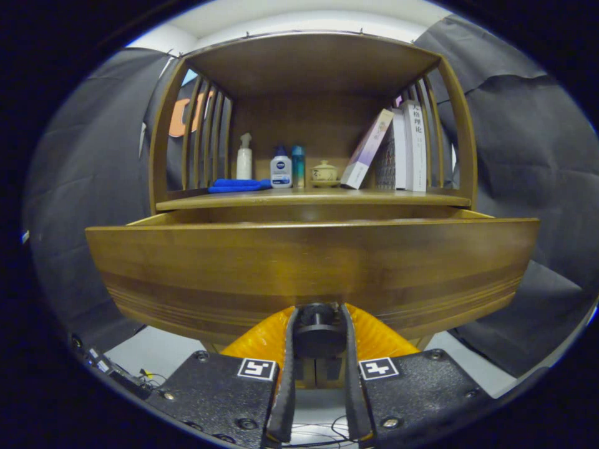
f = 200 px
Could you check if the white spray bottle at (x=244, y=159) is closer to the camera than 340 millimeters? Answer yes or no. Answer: no
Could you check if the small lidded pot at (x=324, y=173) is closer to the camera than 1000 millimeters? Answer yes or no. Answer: yes
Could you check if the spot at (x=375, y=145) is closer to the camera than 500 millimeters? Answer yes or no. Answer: yes
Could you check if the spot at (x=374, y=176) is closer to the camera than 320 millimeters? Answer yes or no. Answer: no
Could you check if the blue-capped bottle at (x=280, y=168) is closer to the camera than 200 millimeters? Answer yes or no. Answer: no
